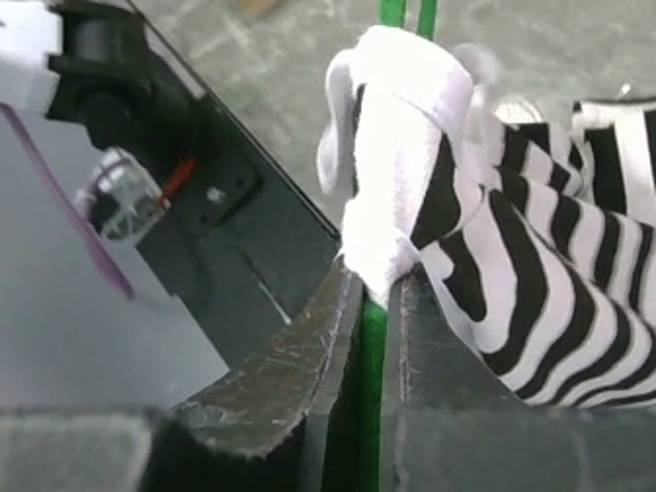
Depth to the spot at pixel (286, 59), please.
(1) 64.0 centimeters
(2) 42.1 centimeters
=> (1) 64.0 centimeters
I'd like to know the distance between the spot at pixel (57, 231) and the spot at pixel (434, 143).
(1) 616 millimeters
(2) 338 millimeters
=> (1) 616 millimeters
